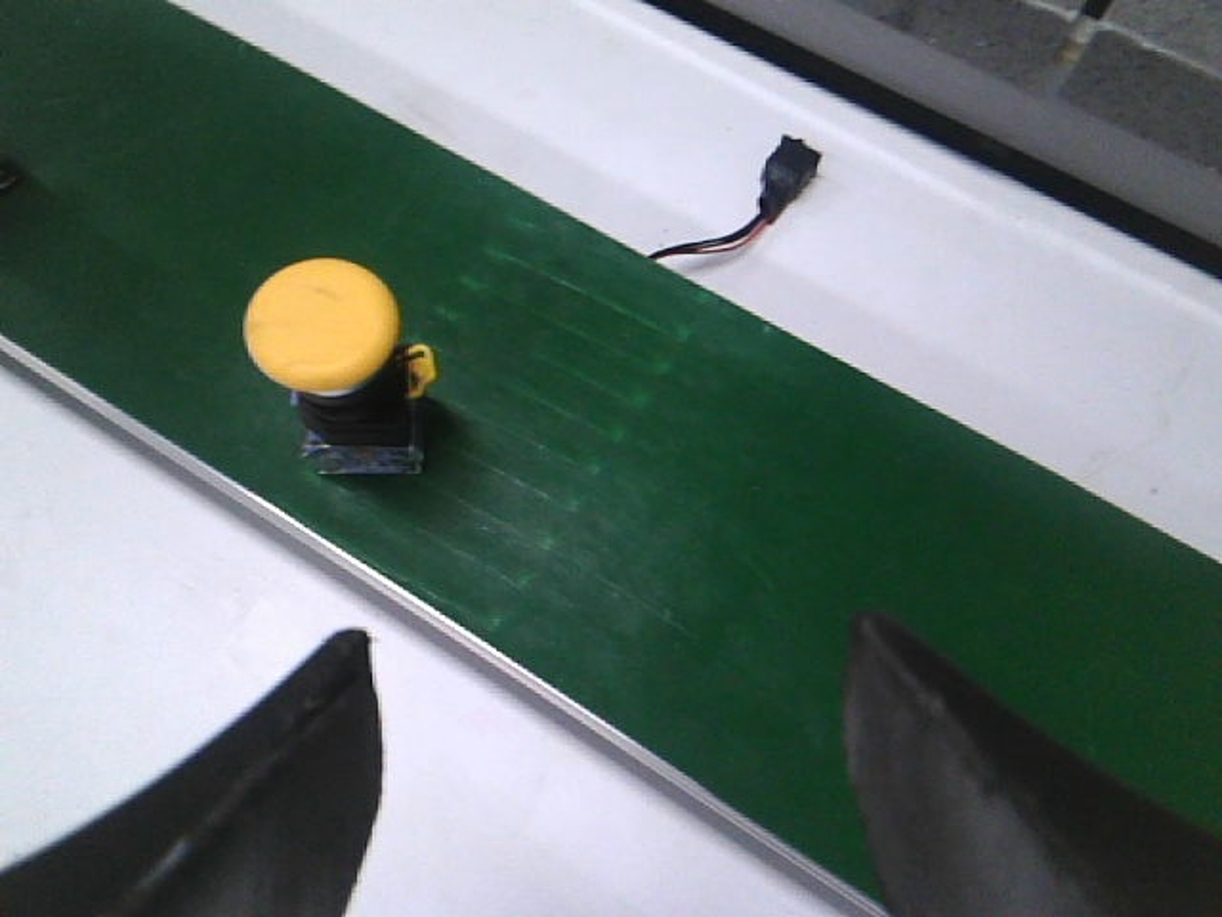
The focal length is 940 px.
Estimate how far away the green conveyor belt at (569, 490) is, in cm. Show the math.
Actual size ~ 14.1 cm
Edge pixels: (490, 640), (682, 280)
Size in pixels = sqrt((682 - 490)**2 + (640 - 280)**2) = 408 px
Distance = focal length * actual size / size in pixels = 940 * 14.1 / 408 = 32.5 cm
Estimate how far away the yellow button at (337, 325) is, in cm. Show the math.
Actual size ~ 3.6 cm
Edge pixels: (245, 325), (400, 325)
Size in pixels = 400 - 245 = 155 px
Distance = focal length * actual size / size in pixels = 940 * 3.6 / 155 = 21.8 cm
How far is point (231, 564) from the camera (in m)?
0.36
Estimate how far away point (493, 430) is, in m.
0.31
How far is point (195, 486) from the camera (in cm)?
37.1
